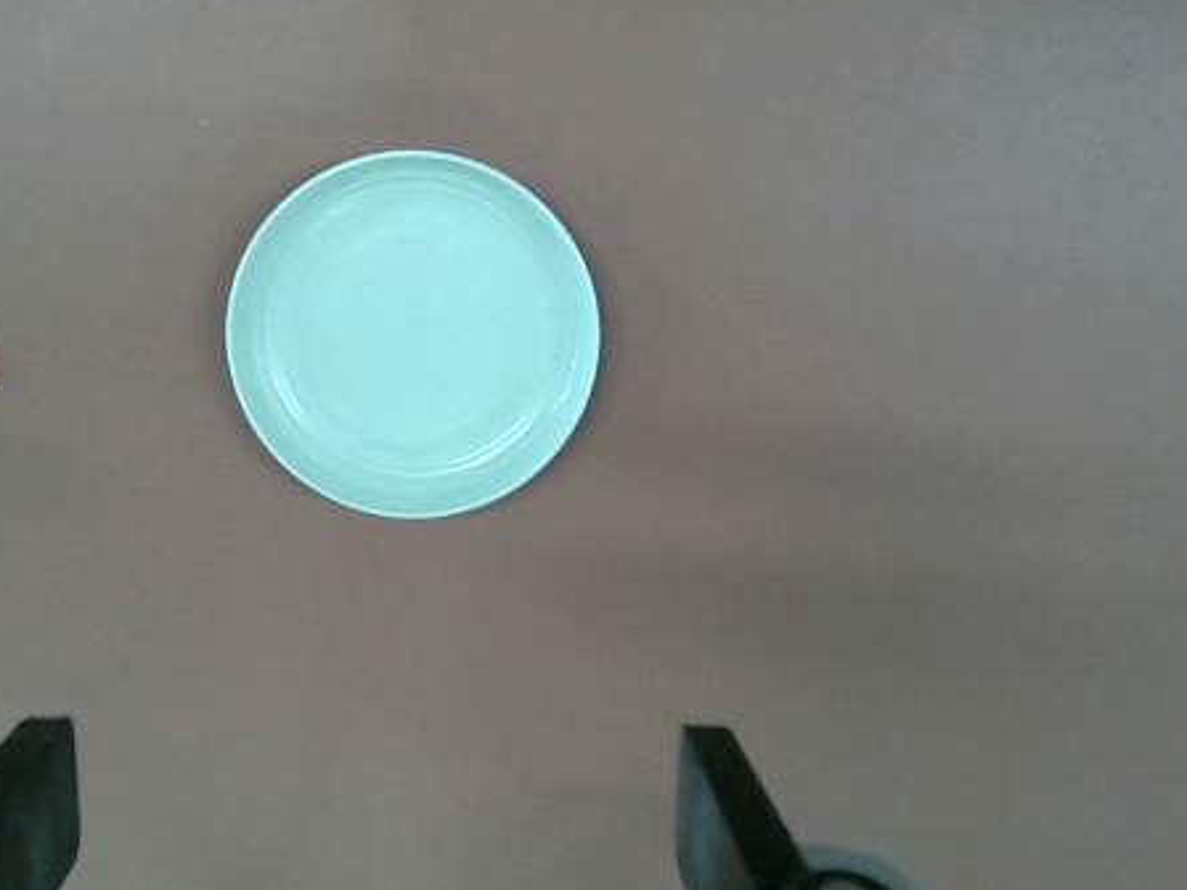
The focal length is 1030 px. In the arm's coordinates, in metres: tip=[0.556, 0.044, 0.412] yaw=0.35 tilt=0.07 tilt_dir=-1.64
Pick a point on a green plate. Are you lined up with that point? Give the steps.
Green plate: at (417, 337)
Where the gripper would land: (449, 348)
Offset right in the picture ≈ -0.017 m
Offset up in the picture ≈ 0.006 m
Picture right, in the arm's axes = (cos(yaw), sin(yaw)) = (cos(0.35), sin(0.35)) = (0.939, 0.343)
Picture up, in the arm's axes = (-sin(yaw), cos(yaw)) = (-0.343, 0.939)
Move = offset right * picture right + offset up * picture up = -0.017 * (0.939, 0.343) + 0.006 * (-0.343, 0.939) = (-0.018, 0.000) m
Goal = tip + move = (0.556, 0.044) + (-0.018, 0.000) = (0.538, 0.044) m
Length of the move = sqrt((-0.018)^2 + 0.000^2) = 0.018 m
Lined up (within 0.02 m)? 0.018 < 0.02, so yes
